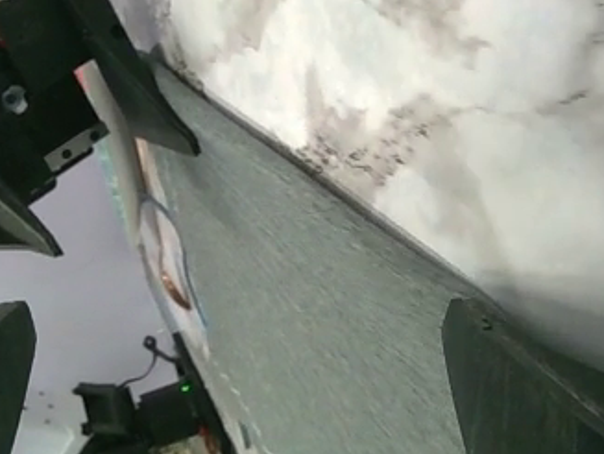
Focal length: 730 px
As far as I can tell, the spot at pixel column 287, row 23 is 20 cm from the camera.
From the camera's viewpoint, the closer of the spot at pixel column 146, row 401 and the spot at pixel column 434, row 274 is the spot at pixel column 434, row 274.
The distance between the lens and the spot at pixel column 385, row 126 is 17 cm.
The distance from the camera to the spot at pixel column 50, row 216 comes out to 94 cm.
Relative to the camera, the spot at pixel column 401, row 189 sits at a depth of 17 cm.
